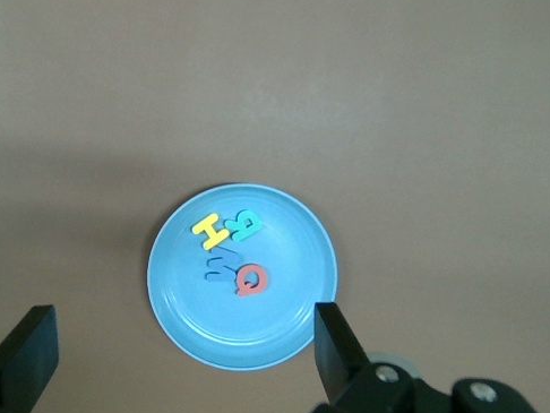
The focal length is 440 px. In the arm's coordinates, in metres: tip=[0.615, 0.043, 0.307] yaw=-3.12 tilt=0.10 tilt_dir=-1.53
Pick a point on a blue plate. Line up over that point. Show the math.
Blue plate: pixel (293, 324)
Spot straight below the gripper: (203, 202)
Offset right in the picture ≈ 0.094 m
Offset up in the picture ≈ -0.134 m
Picture right, in the arm's axes = (cos(yaw), sin(yaw)) = (cos(-3.12), sin(-3.12)) = (-1.000, -0.022)
Picture up, in the arm's axes = (-sin(yaw), cos(yaw)) = (0.022, -1.000)
Move = offset right · picture right + offset up · picture up = 0.094 · (-1.000, -0.022) + (-0.134) · (0.022, -1.000) = (-0.097, 0.132) m
New position = tip + move = (0.615, 0.043) + (-0.097, 0.132) = (0.518, 0.175) m
Length of the move = √((-0.097)² + 0.132²) = 0.164 m
Already lined up (within 0.02 m)? 0.164 ≥ 0.02, so no
